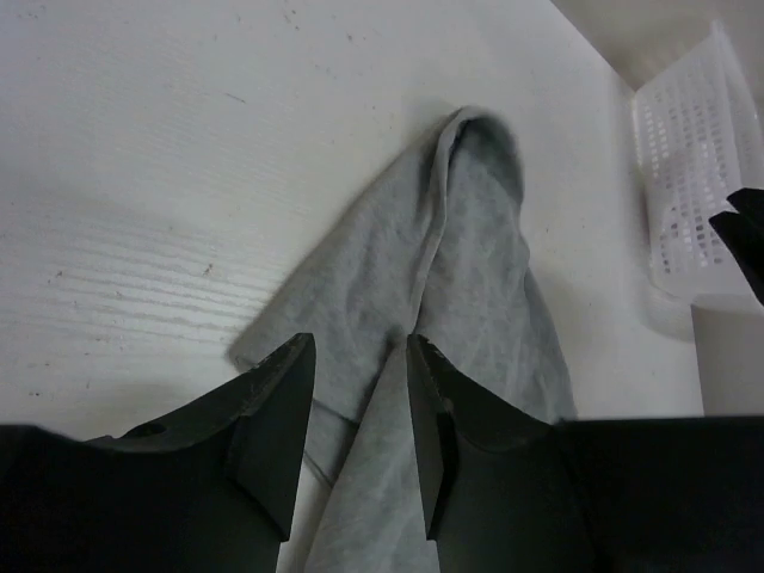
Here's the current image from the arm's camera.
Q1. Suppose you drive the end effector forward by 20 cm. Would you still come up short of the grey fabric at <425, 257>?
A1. no

